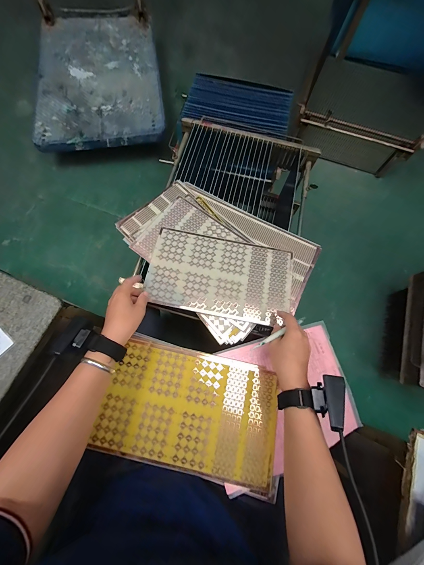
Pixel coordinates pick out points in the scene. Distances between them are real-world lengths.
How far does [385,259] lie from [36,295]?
142.1 cm

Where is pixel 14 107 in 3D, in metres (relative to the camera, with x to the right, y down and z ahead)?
(-1.102, -0.976, 1.316)

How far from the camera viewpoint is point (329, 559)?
25.6 cm

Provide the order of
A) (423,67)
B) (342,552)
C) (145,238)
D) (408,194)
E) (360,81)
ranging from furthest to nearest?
(408,194), (360,81), (423,67), (145,238), (342,552)

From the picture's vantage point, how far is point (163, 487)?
0.35 m

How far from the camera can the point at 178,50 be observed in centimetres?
141.8

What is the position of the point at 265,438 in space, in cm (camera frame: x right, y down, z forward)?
(9.4, 27.2, 41.2)

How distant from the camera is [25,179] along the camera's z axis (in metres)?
1.14

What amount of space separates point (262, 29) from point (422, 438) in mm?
2247

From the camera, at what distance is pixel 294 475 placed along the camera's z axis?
0.32 m

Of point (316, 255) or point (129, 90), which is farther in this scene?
point (129, 90)

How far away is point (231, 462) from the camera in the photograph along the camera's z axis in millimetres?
394

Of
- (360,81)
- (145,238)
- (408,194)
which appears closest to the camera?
(145,238)

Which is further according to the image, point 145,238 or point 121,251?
point 121,251

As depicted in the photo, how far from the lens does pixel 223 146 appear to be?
66.0 centimetres

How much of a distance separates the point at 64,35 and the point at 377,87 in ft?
5.05

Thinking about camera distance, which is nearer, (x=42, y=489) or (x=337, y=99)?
(x=42, y=489)

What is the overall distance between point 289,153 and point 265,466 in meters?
0.77

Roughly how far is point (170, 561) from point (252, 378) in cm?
26.3

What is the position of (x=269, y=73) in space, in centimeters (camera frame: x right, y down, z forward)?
(40.5, -146.9, 166.3)

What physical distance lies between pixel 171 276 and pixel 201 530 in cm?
39.9

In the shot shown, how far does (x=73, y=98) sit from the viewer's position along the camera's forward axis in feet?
3.62

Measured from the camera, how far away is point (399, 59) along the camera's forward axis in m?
0.82
